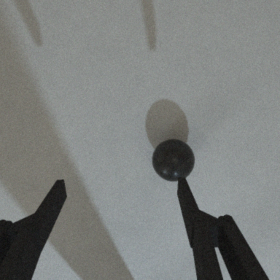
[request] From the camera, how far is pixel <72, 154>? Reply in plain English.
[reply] The range from the camera to pixel <72, 154> is 10.2 inches.
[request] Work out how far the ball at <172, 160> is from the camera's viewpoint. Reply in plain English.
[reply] The ball at <172, 160> has a depth from the camera of 8.3 inches.
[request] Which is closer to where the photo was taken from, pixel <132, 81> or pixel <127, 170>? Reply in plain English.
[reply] Checking pixel <132, 81> against pixel <127, 170>, the one with less depth is pixel <132, 81>.
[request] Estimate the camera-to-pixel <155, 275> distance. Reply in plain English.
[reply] Pixel <155, 275> is at a depth of 13.6 inches.
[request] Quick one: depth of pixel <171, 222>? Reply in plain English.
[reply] From where the picture was taken, pixel <171, 222> is about 11.8 inches away.
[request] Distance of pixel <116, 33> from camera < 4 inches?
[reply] No.
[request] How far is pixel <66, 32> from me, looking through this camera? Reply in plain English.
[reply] From the viewpoint of this photo, pixel <66, 32> is 8.0 inches away.
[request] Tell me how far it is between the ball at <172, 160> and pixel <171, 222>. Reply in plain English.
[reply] From the ball at <172, 160> to pixel <171, 222> it is 4.9 inches.
